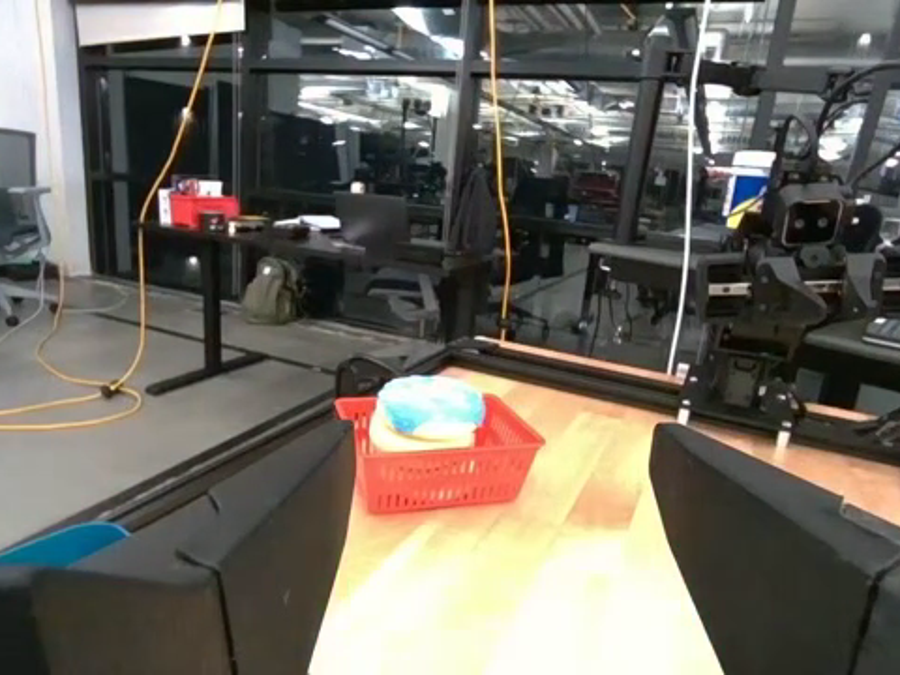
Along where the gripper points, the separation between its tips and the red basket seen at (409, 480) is twelve inches.
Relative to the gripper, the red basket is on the left.
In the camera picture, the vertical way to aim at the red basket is down.
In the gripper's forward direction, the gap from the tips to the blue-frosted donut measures thirteen inches.
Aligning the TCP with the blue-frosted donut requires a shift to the left.
